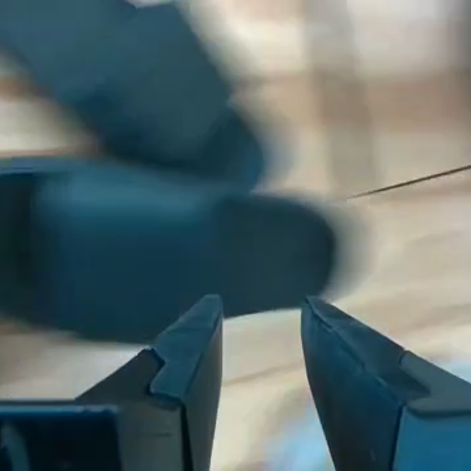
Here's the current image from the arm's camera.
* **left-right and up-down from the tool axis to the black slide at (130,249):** 6 centimeters left, 3 centimeters down
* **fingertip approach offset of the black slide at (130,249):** 12 centimeters
